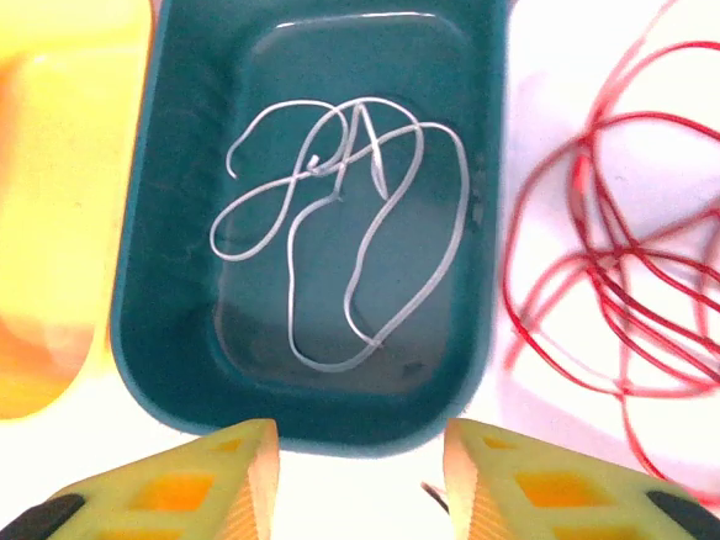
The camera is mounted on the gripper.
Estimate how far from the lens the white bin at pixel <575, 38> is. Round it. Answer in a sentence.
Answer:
Looking through the camera, the white bin at pixel <575, 38> is about 23 cm away.
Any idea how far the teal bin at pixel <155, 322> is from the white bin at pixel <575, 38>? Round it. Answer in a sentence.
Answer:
Measured in 3D, the distance from the teal bin at pixel <155, 322> to the white bin at pixel <575, 38> is 24 cm.
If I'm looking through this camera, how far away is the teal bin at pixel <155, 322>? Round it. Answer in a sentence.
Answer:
The teal bin at pixel <155, 322> has a depth from the camera of 23 cm.
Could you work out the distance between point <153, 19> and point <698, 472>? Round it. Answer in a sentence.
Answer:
Point <698, 472> lies at a distance from point <153, 19> of about 33 cm.
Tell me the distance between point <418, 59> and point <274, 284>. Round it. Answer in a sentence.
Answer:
Measured point to point, point <418, 59> and point <274, 284> are 15 cm apart.
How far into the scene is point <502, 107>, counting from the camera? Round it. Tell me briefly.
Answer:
Point <502, 107> appears at a camera distance of 19 cm.
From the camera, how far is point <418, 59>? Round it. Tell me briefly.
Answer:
The distance between the lens and point <418, 59> is 26 cm.
